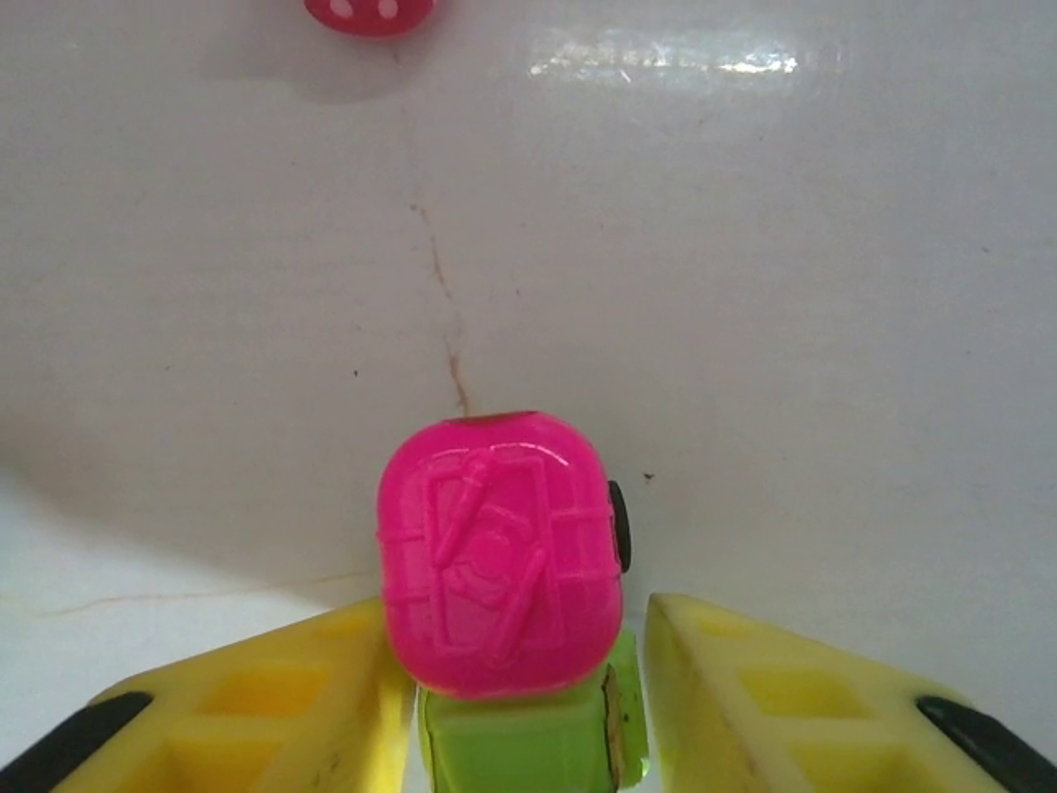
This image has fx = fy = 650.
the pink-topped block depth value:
7 cm
